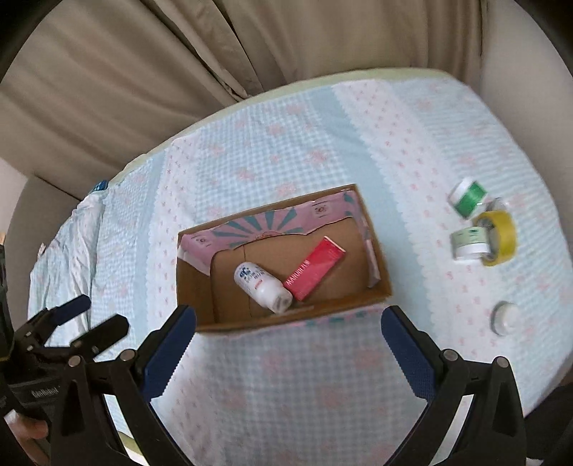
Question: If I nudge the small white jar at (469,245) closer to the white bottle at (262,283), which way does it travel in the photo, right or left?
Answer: left

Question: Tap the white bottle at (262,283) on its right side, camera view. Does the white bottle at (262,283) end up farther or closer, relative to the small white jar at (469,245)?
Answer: farther

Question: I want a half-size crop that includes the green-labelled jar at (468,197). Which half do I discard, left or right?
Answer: left

